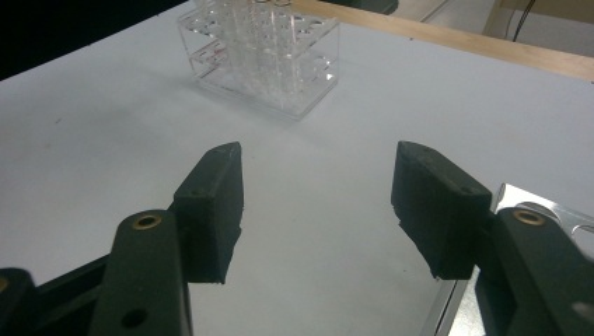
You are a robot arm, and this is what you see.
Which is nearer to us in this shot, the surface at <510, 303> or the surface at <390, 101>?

surface at <510, 303>

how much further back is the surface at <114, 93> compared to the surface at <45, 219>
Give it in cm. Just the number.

11.9

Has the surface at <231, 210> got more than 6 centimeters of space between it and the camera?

yep

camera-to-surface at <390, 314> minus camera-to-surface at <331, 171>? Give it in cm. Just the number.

-7.9

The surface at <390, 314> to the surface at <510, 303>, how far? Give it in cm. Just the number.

13.7

